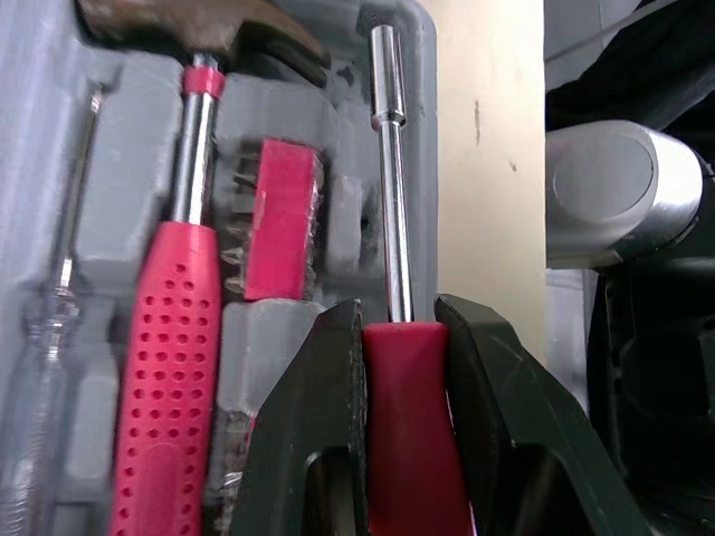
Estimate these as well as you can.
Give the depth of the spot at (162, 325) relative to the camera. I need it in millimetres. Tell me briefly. Measured from the camera, the spot at (162, 325) is 109 mm away.
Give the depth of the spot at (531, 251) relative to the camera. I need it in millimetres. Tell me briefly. Measured from the camera, the spot at (531, 251) is 168 mm away.
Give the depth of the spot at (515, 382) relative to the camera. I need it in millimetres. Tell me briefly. Measured from the camera, the spot at (515, 382) is 66 mm away.
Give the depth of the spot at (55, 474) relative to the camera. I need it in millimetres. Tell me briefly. Measured from the camera, the spot at (55, 474) is 106 mm away.
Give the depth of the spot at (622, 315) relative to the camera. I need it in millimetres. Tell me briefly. Measured from the camera, the spot at (622, 315) is 267 mm away.
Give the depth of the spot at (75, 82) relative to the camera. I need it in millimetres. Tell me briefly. Measured from the camera, the spot at (75, 82) is 119 mm away.
